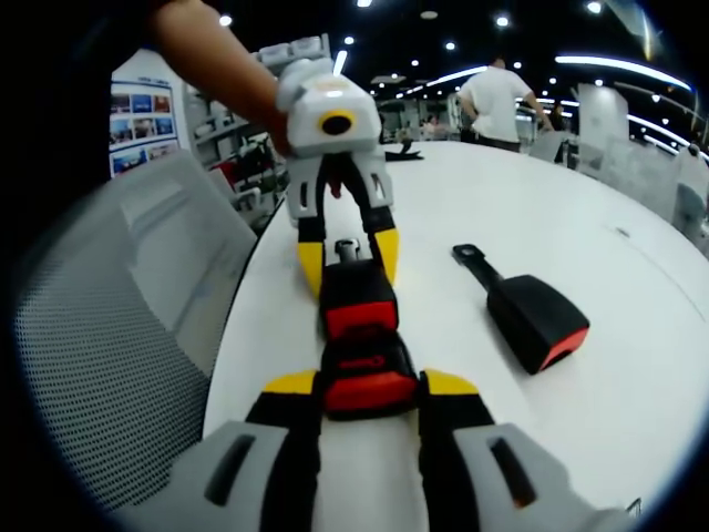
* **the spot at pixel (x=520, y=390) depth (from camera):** 10.3 centimeters.
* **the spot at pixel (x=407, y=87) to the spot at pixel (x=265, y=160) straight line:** 508.0 centimeters.
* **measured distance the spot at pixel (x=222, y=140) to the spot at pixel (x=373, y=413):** 310.4 centimeters.
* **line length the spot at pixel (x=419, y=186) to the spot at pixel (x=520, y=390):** 43.6 centimeters.
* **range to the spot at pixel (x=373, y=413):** 10.5 centimeters.
